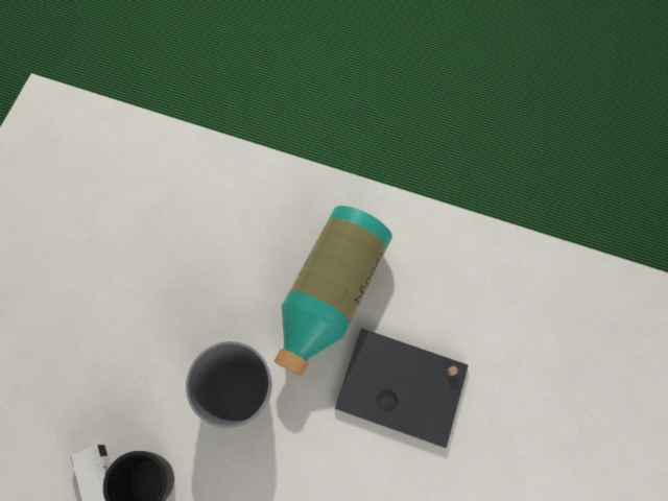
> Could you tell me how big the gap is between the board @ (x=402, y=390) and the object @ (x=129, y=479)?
16 cm
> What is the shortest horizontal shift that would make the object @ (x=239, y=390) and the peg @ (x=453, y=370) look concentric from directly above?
21 cm
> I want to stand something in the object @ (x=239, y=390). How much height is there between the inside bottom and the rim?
7 cm
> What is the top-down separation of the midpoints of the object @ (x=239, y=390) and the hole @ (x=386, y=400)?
14 cm
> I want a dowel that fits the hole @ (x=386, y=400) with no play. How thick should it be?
2 cm
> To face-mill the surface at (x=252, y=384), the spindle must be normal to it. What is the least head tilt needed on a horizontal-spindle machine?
90 deg
